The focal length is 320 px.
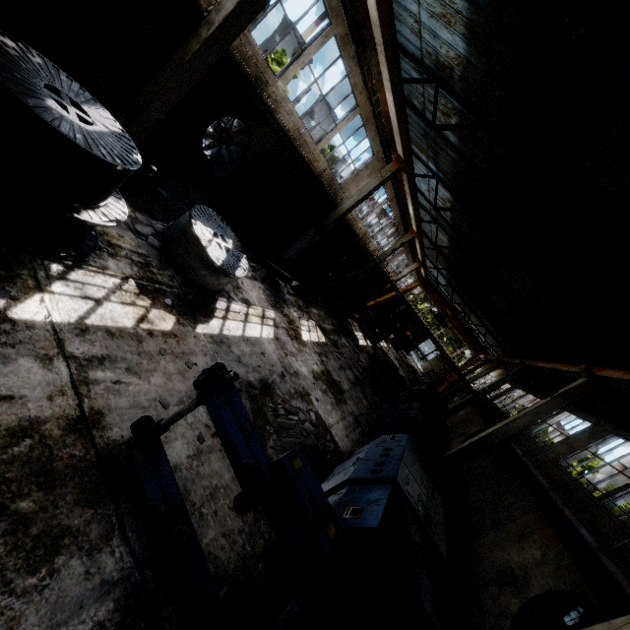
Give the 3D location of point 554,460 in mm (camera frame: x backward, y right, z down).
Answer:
(-14352, 10921, 6615)

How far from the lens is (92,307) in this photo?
4855mm

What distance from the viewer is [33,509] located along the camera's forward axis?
2.91m

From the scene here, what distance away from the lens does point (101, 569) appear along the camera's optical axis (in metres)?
3.04

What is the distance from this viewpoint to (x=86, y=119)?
15.0 ft

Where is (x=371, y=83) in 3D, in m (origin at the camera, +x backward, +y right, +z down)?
(-14.09, 2.53, -10.37)

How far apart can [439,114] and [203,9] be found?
9.43 meters

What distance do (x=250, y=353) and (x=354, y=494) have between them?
4.09m

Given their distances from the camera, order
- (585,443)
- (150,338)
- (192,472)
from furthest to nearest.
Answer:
(585,443) > (150,338) > (192,472)

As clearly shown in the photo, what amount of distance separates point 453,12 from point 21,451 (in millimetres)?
13178

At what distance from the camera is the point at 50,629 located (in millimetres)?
2553

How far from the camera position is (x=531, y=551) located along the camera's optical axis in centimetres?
1015

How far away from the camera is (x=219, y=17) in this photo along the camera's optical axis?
6887 mm

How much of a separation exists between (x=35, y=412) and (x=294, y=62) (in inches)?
529

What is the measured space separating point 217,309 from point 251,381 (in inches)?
82.5

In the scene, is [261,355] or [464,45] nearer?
[261,355]

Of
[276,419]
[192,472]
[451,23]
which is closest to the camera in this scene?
[192,472]

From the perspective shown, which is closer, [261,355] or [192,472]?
[192,472]

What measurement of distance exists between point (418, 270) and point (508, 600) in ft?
139

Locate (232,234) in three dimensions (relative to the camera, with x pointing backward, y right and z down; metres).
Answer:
(-8.98, -2.34, -2.29)

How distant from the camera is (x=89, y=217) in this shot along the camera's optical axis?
469 cm

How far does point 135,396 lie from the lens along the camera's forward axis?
4.52 meters

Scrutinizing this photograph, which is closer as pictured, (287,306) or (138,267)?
(138,267)
